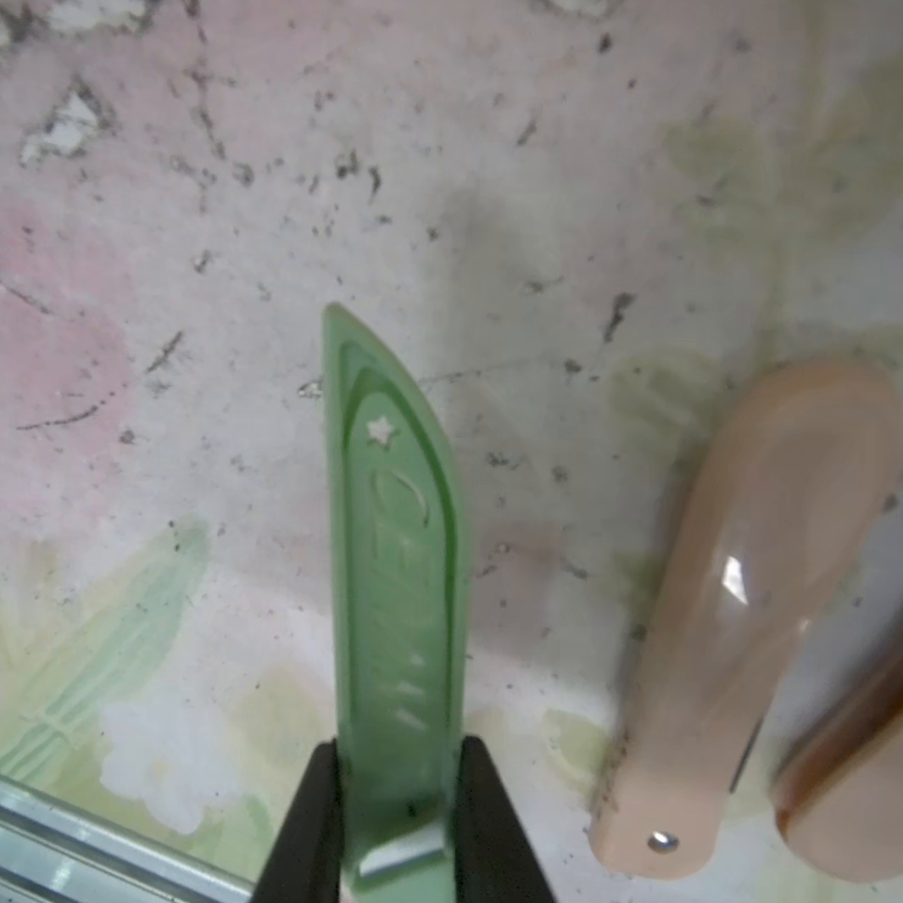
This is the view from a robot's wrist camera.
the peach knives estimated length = 100 millimeters
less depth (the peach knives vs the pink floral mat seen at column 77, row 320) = The peach knives
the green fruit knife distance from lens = 80 millimeters
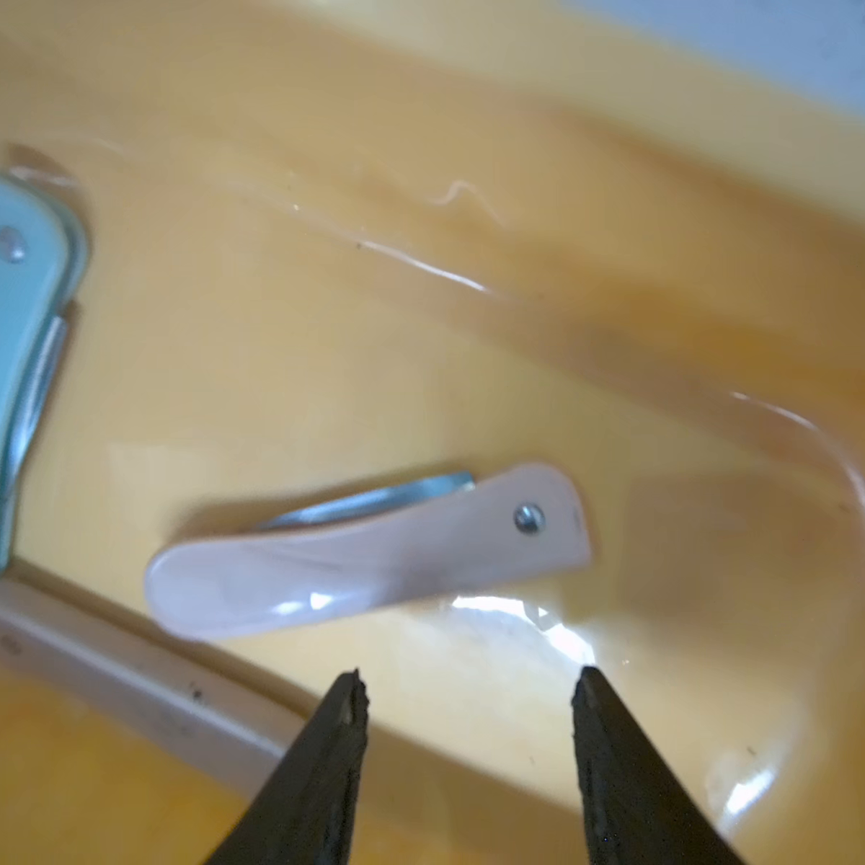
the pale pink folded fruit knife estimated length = 104 millimeters
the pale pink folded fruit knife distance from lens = 109 millimeters
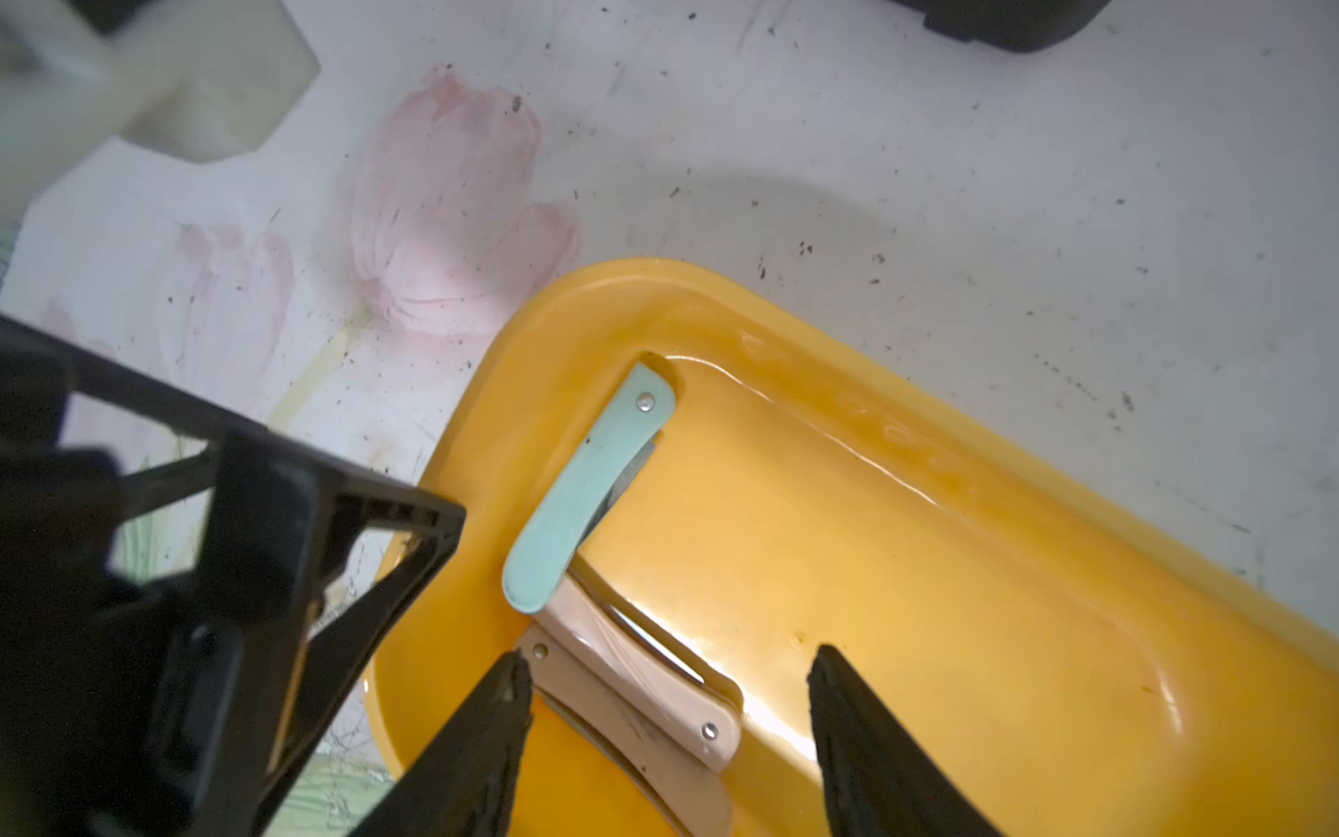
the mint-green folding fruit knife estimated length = 99 millimeters
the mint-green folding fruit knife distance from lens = 176 millimeters
